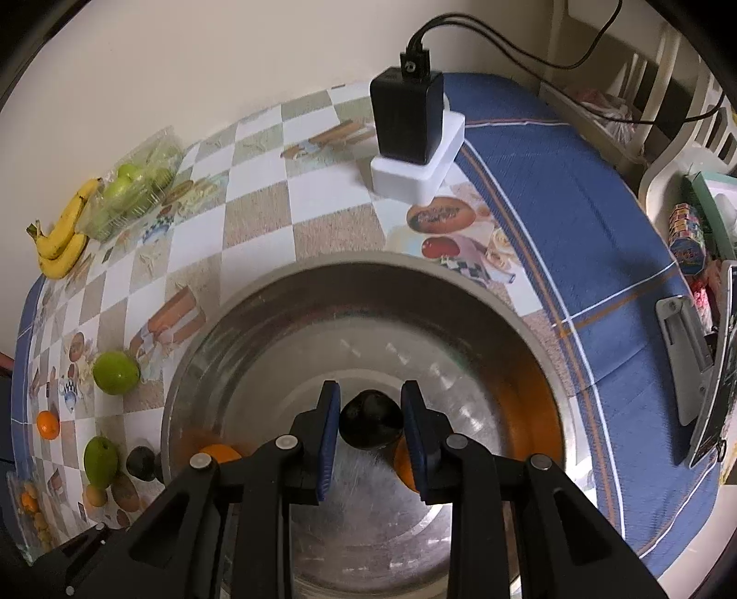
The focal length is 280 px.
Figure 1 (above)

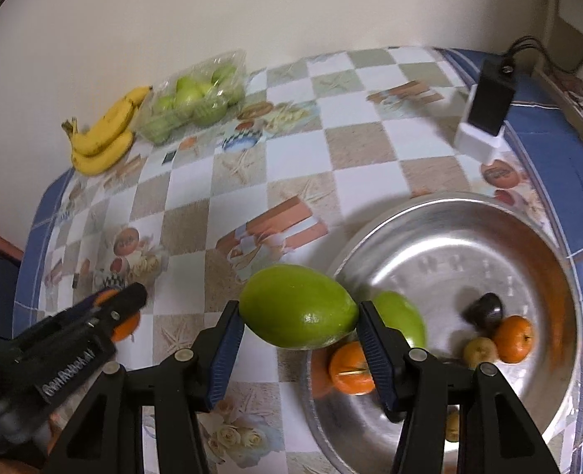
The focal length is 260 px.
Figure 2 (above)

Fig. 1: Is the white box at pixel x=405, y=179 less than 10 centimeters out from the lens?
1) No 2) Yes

1) No

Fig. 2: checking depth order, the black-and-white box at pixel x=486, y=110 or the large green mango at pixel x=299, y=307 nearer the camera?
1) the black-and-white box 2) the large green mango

2) the large green mango

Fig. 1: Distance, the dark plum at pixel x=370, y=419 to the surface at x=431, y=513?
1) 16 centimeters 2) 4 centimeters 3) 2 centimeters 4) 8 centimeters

4) 8 centimeters

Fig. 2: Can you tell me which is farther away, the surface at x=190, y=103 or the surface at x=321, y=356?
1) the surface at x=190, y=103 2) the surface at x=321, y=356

1) the surface at x=190, y=103

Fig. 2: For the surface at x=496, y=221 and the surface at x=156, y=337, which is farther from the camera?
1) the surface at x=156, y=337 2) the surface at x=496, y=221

1) the surface at x=156, y=337

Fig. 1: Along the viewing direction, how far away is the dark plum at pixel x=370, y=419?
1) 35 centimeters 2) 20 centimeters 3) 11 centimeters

3) 11 centimeters

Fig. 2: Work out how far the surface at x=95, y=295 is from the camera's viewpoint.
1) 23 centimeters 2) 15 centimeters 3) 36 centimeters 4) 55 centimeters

2) 15 centimeters

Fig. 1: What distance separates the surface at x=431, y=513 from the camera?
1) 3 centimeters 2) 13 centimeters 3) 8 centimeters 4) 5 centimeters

2) 13 centimeters

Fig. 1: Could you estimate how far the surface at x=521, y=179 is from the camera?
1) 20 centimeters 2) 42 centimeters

1) 20 centimeters

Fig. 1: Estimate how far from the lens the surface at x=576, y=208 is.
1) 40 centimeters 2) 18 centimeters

2) 18 centimeters

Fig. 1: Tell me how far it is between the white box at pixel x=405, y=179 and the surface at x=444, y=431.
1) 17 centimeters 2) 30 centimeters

1) 17 centimeters

